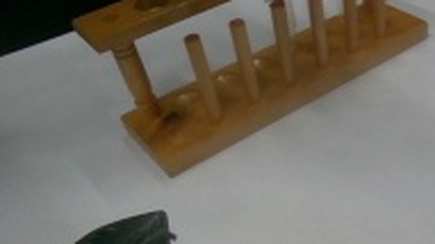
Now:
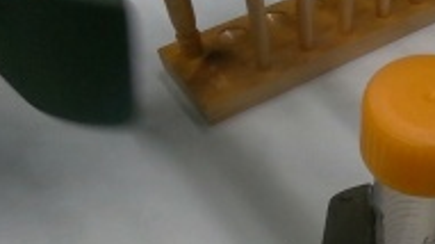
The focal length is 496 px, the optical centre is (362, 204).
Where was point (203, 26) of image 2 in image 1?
[160, 92]
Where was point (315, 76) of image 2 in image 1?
[265, 125]
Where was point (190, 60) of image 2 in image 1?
[149, 122]
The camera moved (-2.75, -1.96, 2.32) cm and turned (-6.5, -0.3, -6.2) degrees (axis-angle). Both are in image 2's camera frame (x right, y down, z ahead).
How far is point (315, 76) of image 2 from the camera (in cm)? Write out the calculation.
Same point in image 1: (265, 125)
Lens distortion: small
Corrected for the turn = (265, 125) rotated by (6.5, 0.3, 6.2) degrees = (278, 56)
Disparity in x = 278 - 315 = -37 px
Pixels from centre = 278 - 362 = -84 px
Depth = (focal length * move right - pixels from centre * move ahead) / disparity = (496 * (-2.75) - (-84) * 2.32) / (-37) = (-1364 - (-194.88)) / (-37) = -1169.12 / (-37) = 31.6 cm
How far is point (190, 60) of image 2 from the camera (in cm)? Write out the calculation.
Same point in image 1: (149, 122)
Lens distortion: small
Corrected for the turn = (149, 122) rotated by (6.5, 0.3, 6.2) degrees = (160, 40)
Disparity in x = 160 - 190 = -30 px
Pixels from centre = 160 - 362 = -202 px
Depth = (focal length * move right - pixels from centre * move ahead) / disparity = (496 * (-2.75) - (-202) * 2.32) / (-30) = (-1364 - (-468.64)) / (-30) = -895.36 / (-30) = 29.8 cm
